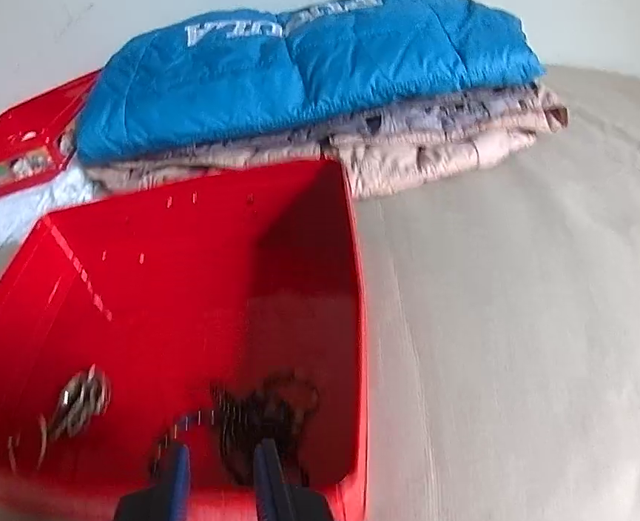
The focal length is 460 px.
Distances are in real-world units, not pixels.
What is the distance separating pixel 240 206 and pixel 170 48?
0.812ft

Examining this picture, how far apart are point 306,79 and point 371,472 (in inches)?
12.69

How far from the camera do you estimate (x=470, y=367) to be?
250 mm

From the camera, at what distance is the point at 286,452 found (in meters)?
0.22

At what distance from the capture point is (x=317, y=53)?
0.39 metres

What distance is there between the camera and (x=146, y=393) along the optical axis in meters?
0.26

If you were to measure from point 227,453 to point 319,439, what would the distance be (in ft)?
0.17

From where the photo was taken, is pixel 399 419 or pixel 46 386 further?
pixel 46 386

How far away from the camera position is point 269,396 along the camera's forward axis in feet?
0.82

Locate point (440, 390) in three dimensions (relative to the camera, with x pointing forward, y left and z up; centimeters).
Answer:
(24.1, -7.0, -6.9)

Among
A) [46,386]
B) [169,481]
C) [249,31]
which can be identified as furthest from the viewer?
[249,31]

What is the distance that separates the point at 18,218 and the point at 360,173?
379 mm

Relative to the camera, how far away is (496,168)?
1.289 ft

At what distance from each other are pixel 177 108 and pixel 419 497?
37.5 cm

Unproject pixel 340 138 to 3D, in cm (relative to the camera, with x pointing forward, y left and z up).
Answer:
(39.4, -2.1, 10.7)

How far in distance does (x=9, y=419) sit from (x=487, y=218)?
1.275ft

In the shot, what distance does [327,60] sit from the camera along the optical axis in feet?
1.25

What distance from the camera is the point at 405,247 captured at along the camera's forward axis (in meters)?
0.33

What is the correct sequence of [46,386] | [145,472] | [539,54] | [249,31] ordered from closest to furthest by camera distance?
[145,472] → [46,386] → [249,31] → [539,54]

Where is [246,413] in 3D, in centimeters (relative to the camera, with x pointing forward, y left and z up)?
(24.3, 4.0, -8.6)

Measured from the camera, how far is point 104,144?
1.360 feet

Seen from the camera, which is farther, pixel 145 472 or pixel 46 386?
pixel 46 386

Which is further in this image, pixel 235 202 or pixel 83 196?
pixel 83 196
